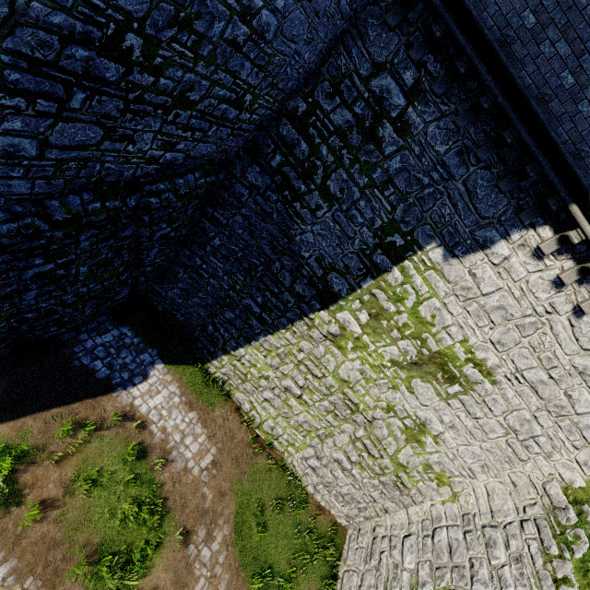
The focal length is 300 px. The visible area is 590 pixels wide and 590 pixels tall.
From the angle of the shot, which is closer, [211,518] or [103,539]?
[103,539]

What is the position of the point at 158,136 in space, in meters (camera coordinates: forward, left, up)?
(6.45, 2.99, 3.45)

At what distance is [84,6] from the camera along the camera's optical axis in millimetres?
3592

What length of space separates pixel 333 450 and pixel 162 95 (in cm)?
1293

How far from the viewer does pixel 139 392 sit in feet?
32.9

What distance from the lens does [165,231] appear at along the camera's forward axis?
9.10 meters

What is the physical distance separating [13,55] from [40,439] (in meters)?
8.46

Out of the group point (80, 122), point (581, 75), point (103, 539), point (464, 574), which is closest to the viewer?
point (80, 122)

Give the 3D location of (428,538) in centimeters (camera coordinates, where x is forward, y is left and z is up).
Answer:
(1113, -503, -920)

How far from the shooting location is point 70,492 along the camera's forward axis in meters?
7.81

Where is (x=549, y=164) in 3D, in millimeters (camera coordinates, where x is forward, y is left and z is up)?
(7051, -6092, 3118)

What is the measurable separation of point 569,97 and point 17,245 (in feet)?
39.2

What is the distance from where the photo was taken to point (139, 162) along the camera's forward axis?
6777mm

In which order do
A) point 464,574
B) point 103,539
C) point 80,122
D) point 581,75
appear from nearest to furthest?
point 80,122 < point 581,75 < point 103,539 < point 464,574

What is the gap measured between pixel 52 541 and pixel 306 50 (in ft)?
44.5

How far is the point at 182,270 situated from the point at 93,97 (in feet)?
22.6

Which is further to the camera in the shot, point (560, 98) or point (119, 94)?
point (560, 98)

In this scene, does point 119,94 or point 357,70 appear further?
point 357,70

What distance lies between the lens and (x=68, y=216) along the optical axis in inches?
243

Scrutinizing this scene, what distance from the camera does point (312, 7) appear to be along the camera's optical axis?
6172mm

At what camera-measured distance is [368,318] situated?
10.5 meters

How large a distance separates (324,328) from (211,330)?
4554mm

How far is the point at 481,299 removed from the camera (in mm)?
8930
